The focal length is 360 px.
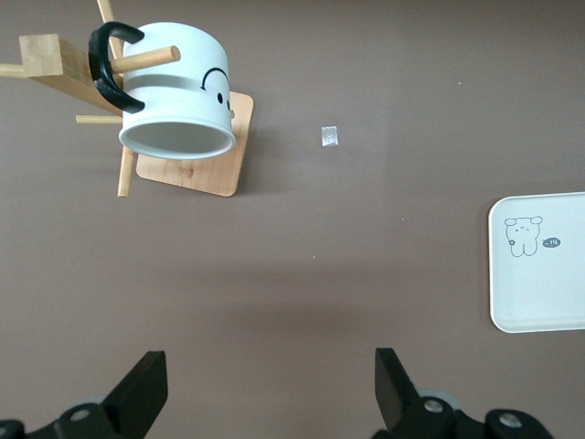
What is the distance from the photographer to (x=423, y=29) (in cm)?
54.3

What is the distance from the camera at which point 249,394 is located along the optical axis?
59.2 cm

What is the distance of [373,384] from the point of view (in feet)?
1.915

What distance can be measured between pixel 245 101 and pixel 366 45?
208 mm

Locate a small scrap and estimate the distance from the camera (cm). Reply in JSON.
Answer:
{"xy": [329, 136], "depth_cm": 55.8}

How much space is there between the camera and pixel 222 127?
0.291 meters

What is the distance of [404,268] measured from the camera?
0.570 meters

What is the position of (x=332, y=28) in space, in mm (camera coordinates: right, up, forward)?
(57, 302, 546)

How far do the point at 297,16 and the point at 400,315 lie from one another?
1.643 feet

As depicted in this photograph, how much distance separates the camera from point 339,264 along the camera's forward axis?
572 mm

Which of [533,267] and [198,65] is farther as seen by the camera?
[533,267]

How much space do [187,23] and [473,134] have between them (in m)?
0.482

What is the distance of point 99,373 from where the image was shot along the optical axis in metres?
0.596

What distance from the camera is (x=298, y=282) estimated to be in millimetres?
576

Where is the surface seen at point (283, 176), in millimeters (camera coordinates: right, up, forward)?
(-18, 75, 565)

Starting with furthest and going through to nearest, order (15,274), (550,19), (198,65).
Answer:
(15,274)
(550,19)
(198,65)

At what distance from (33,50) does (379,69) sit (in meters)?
0.459

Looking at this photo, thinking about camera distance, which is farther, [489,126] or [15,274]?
[15,274]
